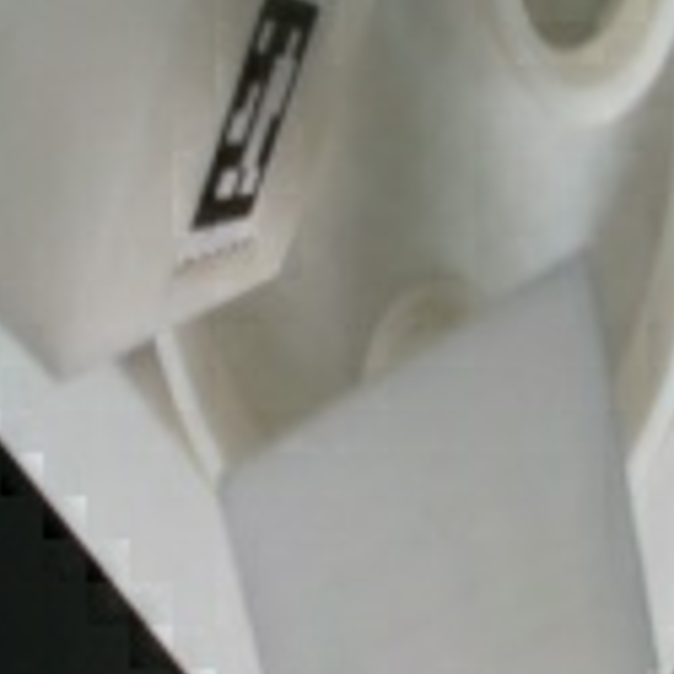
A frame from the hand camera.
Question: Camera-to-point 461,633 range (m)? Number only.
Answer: 0.076

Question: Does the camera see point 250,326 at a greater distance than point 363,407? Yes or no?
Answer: Yes.

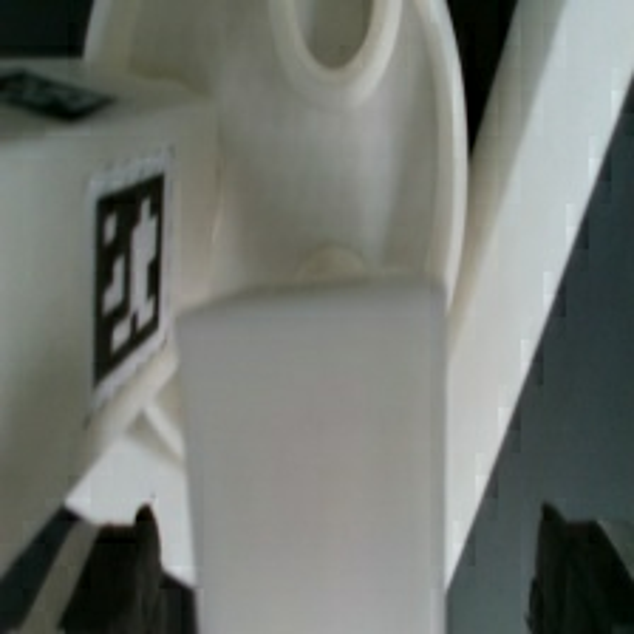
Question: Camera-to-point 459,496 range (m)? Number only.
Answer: 0.132

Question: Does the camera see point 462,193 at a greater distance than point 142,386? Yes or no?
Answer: Yes.

